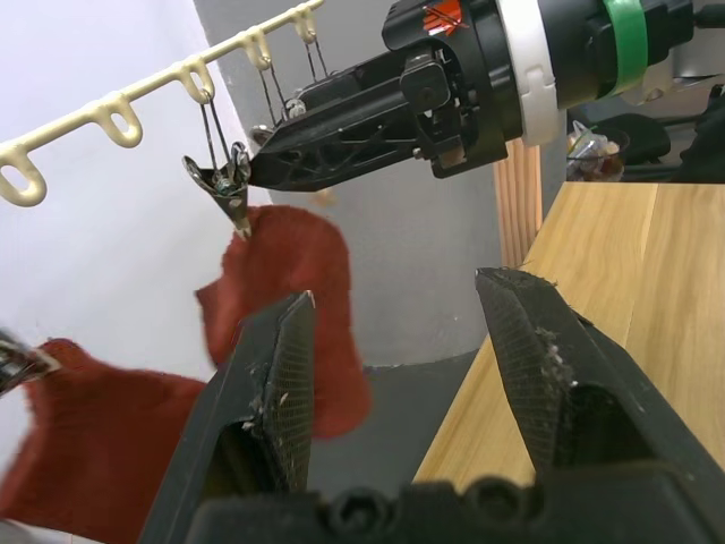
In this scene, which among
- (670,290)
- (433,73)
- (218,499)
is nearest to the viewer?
(218,499)

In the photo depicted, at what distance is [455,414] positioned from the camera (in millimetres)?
323

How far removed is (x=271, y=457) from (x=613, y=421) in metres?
0.050

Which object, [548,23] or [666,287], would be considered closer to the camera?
[548,23]

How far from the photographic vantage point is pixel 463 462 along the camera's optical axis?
0.290 metres

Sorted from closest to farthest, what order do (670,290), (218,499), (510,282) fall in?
(218,499) < (510,282) < (670,290)

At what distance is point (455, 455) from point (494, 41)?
0.248 m

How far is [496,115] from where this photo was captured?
0.154 meters

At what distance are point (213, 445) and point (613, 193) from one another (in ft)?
1.822

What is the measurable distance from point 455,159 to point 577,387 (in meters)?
0.111

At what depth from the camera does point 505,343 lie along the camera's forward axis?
8.8cm

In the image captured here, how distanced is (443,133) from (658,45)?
0.076m

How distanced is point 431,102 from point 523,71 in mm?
31

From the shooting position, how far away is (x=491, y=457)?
0.950 ft

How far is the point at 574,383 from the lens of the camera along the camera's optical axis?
0.064 meters

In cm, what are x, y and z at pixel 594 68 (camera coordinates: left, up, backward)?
(-7.5, 6.8, -14.5)

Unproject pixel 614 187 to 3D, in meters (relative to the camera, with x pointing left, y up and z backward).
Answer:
(-0.289, 0.101, -0.518)

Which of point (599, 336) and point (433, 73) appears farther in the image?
point (433, 73)

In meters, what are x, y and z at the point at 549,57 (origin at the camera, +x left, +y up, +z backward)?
(-0.059, 0.070, -0.142)

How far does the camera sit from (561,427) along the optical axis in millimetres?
67

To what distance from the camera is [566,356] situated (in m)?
0.068

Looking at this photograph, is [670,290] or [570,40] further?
[670,290]

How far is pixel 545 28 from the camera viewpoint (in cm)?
14.0
